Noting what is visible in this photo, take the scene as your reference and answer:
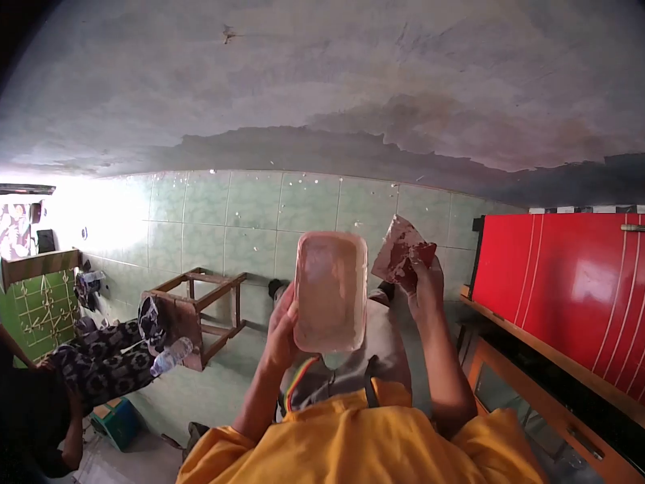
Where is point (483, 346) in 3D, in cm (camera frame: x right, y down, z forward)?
(77.6, 51.2, 94.8)

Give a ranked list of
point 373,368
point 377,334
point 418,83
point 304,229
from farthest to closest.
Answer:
point 304,229, point 377,334, point 373,368, point 418,83

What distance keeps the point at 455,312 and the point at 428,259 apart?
3.126ft

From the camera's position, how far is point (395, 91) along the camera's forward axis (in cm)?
38.6

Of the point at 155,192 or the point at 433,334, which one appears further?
the point at 155,192

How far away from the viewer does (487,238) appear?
96.9 centimetres

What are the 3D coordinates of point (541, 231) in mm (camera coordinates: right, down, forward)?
(741, -44, 603)

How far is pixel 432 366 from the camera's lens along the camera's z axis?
0.364 meters

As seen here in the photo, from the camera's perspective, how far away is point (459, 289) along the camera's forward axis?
118.5 centimetres

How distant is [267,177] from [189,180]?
47.7 cm

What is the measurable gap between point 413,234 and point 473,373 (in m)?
1.075

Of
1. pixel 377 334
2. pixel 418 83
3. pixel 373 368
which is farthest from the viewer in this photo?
pixel 377 334

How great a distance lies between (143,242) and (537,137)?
6.209ft

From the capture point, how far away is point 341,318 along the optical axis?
42.4 cm

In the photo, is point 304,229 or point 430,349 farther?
point 304,229

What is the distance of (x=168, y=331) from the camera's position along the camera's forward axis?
71.4cm

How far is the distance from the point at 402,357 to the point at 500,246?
0.663 metres

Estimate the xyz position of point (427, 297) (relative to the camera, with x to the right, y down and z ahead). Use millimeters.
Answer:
(180, 95, 392)

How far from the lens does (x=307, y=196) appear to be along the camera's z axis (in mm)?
1209

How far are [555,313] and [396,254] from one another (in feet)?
1.960

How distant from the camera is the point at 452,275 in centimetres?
120.3

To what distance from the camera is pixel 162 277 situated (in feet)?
4.183
